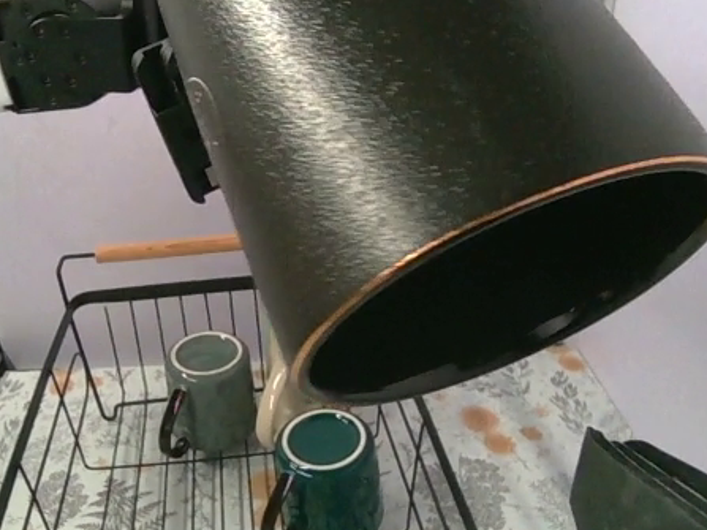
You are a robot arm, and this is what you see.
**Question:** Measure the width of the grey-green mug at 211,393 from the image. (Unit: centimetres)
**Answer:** It measures about 8.4 cm.

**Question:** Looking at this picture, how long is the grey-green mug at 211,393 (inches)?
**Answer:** My estimate is 4.8 in.

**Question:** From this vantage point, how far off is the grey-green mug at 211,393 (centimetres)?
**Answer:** It's about 64.7 cm away.

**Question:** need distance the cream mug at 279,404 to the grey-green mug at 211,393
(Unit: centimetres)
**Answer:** Around 6.7 cm.

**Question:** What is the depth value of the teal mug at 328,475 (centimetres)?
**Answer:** Looks like 52.9 cm.

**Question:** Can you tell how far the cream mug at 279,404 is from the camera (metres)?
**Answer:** It's roughly 0.630 m from the lens.

